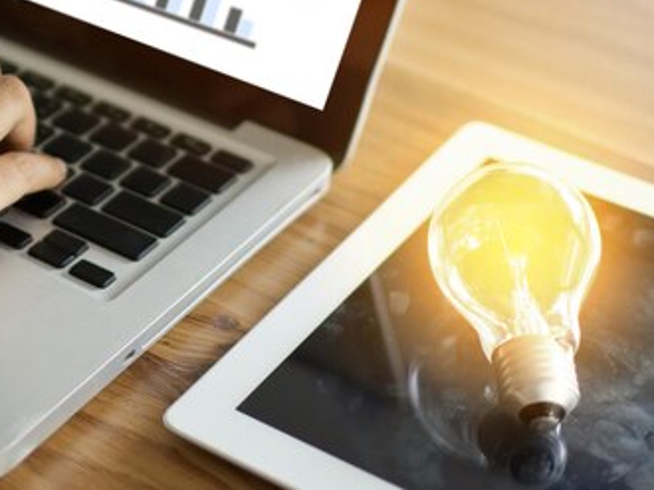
> How wide is the glowing light bulb seen at (520,278) where the fingers would close on it in inches? Roughly is fine. Answer in a sentence.
Width-wise, the glowing light bulb seen at (520,278) comes in at 2 inches.
> What's the depth to the laptop keyboard seen at (74,129) in inches? Roughly is fine. Answer in a sentence.
The laptop keyboard seen at (74,129) is at a depth of 39 inches.
> How far apart, point to point, are the glowing light bulb seen at (520,278) and the laptop keyboard seen at (74,129) in inches? Roughly is fine. Answer in a sentence.
The Euclidean distance from the glowing light bulb seen at (520,278) to the laptop keyboard seen at (74,129) measures 8 inches.
